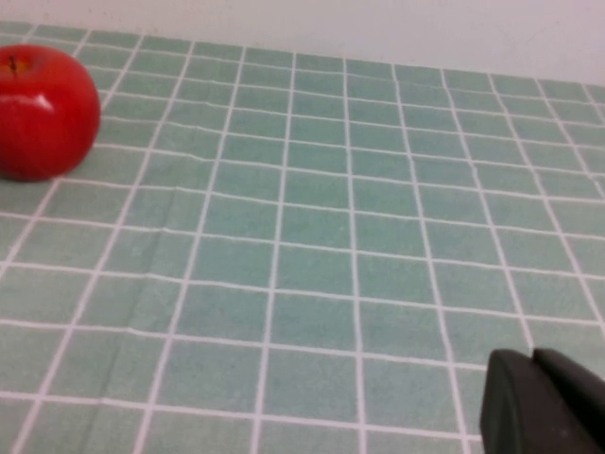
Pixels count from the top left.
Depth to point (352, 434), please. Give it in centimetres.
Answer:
Around 25.9 centimetres.
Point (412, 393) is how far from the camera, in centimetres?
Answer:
Around 28.0 centimetres.
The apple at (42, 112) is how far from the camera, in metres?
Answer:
Around 0.329 metres.
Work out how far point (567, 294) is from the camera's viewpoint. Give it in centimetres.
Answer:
Around 34.8 centimetres.
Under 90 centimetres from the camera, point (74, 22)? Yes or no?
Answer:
Yes.
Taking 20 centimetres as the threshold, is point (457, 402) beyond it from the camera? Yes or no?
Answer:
Yes.
